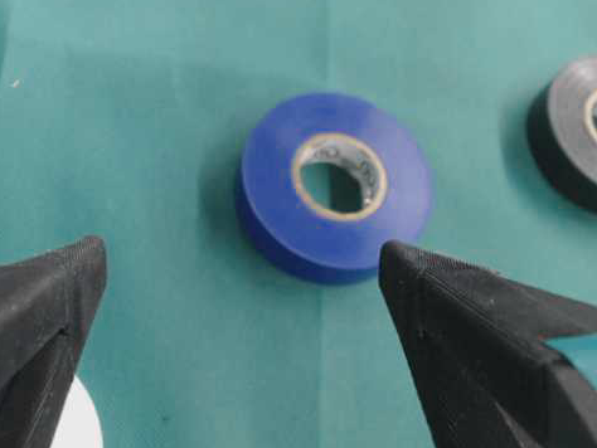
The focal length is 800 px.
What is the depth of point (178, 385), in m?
0.279
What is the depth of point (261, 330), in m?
0.293
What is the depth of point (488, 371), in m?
0.109
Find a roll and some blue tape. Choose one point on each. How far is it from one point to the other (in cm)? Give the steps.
Roll: at (583, 116), depth ≈ 33.9 cm
Blue tape: at (324, 247), depth ≈ 29.2 cm
Difference across the image ≈ 12.8 cm
Depth difference = 33.9 − 29.2 = 4.7 cm
Total distance = √(difference across the image² + depth difference²) = √(12.8² + 4.7²) = 13.6 cm
